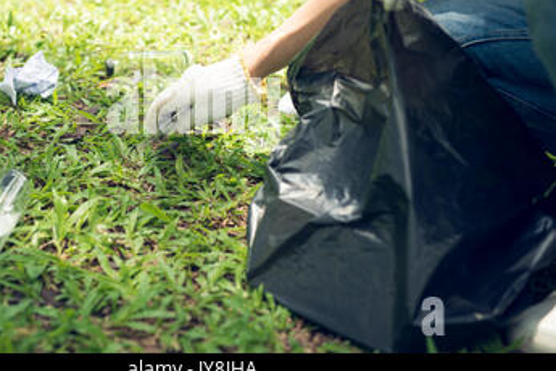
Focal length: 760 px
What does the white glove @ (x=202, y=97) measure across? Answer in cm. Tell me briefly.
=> Somewhere near 8.9 centimetres.
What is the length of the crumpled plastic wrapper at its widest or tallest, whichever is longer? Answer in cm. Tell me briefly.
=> Estimated 10.1 centimetres.
